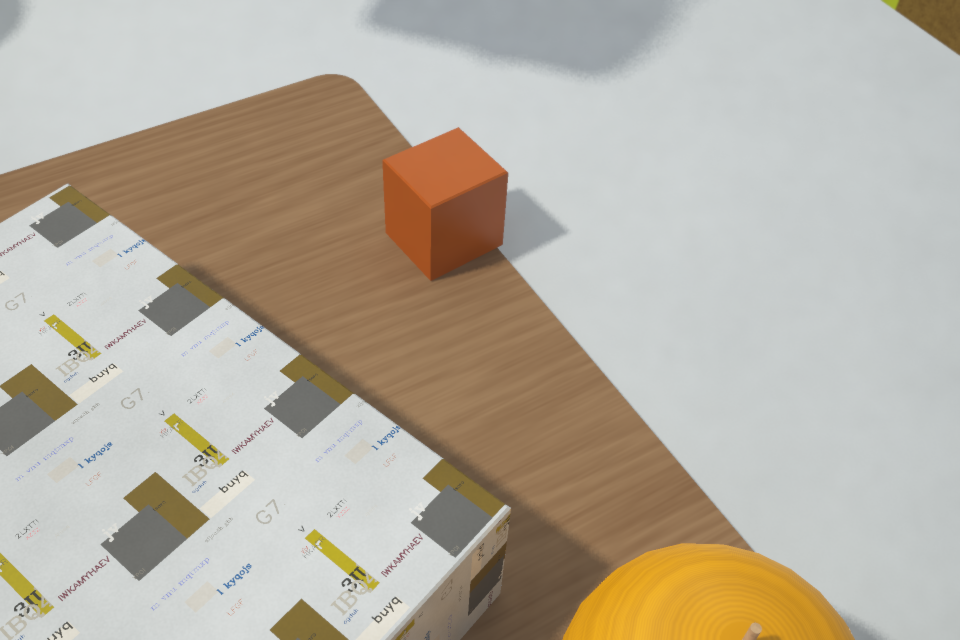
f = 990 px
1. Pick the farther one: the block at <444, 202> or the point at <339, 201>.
Comparing how far the block at <444, 202> and the point at <339, 201> are from the camera, the farther is the point at <339, 201>.
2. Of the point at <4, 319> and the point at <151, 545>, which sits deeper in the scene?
Ranking the point at <4, 319> and the point at <151, 545> by depth, the farther comes out as the point at <4, 319>.
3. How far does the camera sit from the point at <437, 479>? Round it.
The point at <437, 479> is at a depth of 0.28 m.
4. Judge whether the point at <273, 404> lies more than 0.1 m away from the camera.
yes
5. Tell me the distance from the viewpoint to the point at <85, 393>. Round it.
From the viewpoint of this photo, the point at <85, 393> is 0.29 m away.
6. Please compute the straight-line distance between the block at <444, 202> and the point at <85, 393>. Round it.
The block at <444, 202> and the point at <85, 393> sit about 0.15 m from each other.
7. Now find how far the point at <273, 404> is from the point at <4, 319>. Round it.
Straight-line distance, the point at <4, 319> to the point at <273, 404>: 0.09 m.
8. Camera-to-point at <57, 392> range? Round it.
The point at <57, 392> sits 0.29 m from the camera.
